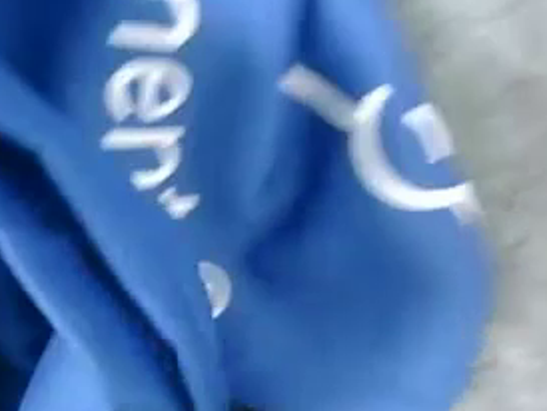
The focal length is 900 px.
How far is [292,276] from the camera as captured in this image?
6.67 inches

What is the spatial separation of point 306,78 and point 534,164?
5.0 centimetres

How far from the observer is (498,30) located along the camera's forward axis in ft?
0.569

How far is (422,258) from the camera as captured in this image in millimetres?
170

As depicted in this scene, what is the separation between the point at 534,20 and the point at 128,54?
76mm

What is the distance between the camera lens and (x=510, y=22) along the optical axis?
17.3 centimetres

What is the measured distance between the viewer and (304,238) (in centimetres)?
17.0

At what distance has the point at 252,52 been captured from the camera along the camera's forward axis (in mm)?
162

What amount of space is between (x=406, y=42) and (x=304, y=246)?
4.3 centimetres

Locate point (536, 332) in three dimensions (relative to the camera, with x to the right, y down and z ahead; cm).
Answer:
(5.5, 2.7, 19.0)

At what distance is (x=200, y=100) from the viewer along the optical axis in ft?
0.533

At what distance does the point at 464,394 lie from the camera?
195 millimetres

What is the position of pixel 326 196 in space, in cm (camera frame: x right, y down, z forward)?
(1.0, -0.2, 16.9)

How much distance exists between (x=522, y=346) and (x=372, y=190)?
0.053 m
